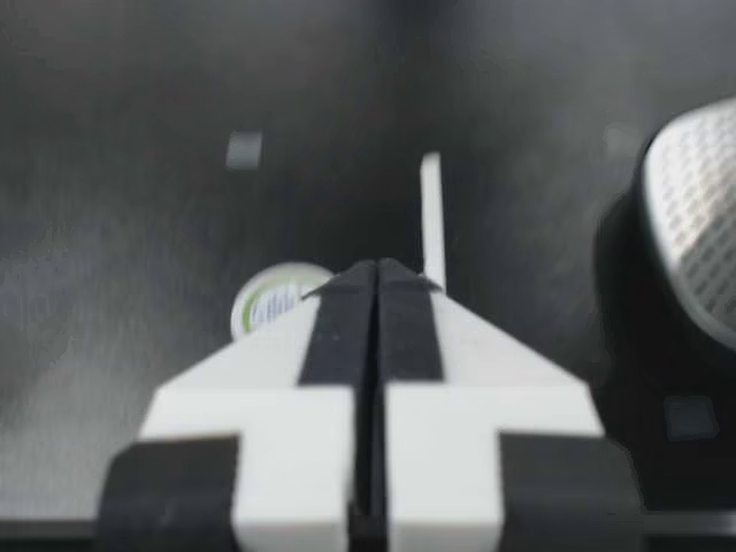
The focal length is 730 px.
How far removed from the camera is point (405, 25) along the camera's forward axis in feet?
1.58

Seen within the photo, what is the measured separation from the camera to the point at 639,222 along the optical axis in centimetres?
35.6

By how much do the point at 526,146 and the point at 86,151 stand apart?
25.3 centimetres

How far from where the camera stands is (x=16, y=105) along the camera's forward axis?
17.90 inches

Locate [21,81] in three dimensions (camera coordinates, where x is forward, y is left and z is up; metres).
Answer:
(0.468, 0.220, 0.132)

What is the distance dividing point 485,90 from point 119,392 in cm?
27.2

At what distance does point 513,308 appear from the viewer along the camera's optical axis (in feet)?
1.15

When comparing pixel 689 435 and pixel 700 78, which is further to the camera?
pixel 700 78

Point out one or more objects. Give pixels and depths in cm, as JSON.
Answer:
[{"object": "capsule", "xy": [273, 301], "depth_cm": 32.7}]

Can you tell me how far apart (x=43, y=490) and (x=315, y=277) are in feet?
0.48

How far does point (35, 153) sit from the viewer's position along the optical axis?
1.403 feet

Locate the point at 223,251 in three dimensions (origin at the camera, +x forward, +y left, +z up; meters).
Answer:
(0.378, 0.073, 0.018)

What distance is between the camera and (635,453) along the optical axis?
30.6cm

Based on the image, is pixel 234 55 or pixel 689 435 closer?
pixel 689 435

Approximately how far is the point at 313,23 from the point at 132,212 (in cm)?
19.0

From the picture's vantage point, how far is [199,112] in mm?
442

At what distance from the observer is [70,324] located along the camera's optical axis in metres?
0.36
